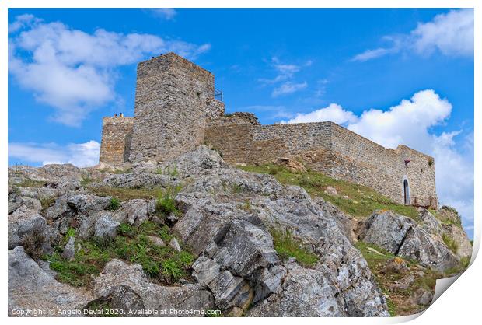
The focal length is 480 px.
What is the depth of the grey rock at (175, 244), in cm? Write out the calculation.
Endpoints: (170, 239), (181, 250)
Actual size ≈ 29.1 cm
Size in pixels = √((181 − 170)² + (250 − 239)²) = 16 px
Depth = focal length × actual size / size in pixels = 480 × 29.1 / 16 = 873.0 cm
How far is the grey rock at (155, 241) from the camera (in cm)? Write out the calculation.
Endpoints: (146, 239), (164, 242)
Actual size ≈ 34.7 cm
Size in pixels = √((164 − 146)² + (242 − 239)²) = 18 px
Depth = focal length × actual size / size in pixels = 480 × 34.7 / 18 = 925.3 cm
